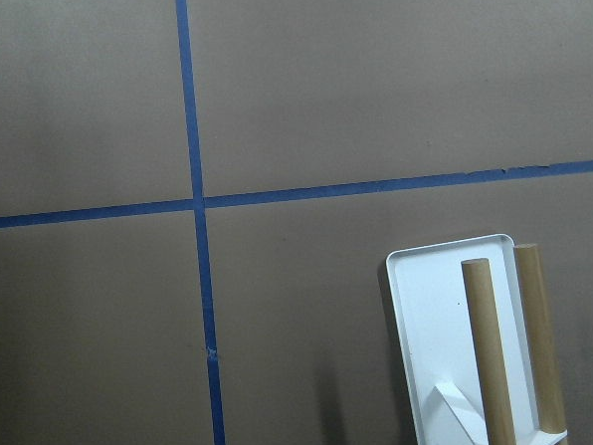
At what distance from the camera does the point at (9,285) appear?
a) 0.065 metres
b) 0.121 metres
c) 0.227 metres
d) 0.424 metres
d)

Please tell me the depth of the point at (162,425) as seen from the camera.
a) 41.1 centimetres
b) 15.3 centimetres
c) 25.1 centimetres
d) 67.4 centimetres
a)

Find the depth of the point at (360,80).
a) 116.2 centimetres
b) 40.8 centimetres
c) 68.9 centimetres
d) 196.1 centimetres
b)

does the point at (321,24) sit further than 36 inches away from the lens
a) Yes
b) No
b)

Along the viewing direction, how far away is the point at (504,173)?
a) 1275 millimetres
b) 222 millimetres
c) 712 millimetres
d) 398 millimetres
d)

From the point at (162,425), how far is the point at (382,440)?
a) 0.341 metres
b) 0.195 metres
b)

